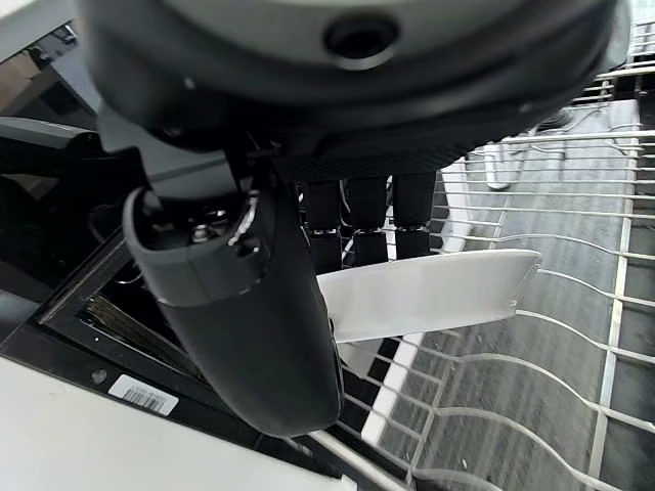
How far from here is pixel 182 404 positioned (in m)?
0.236

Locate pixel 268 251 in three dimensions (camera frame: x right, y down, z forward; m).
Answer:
(-0.010, -0.001, 0.054)

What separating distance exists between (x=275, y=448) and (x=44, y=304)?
251 mm

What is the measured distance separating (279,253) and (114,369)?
20.7cm

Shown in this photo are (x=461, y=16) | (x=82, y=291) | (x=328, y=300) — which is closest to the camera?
(x=461, y=16)

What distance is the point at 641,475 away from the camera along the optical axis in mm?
182

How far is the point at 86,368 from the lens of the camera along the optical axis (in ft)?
0.613

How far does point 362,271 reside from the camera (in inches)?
4.96

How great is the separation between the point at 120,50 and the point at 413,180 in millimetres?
94

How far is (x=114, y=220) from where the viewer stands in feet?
0.606

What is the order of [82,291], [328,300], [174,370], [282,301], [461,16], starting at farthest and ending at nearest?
[174,370] > [82,291] > [328,300] > [282,301] > [461,16]

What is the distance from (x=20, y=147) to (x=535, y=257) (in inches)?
9.55

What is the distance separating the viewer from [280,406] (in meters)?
0.072

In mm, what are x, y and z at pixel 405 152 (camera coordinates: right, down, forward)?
(17, -23, 68)

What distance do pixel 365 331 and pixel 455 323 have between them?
0.132ft

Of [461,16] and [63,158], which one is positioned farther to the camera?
[63,158]

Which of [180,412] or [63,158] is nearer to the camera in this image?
[63,158]

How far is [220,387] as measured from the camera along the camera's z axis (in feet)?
0.222

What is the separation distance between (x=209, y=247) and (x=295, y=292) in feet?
0.062

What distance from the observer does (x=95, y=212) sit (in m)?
0.177

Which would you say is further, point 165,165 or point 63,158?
point 63,158

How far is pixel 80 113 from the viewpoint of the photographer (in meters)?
0.160

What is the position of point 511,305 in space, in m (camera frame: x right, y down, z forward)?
(0.082, 0.021, 0.139)
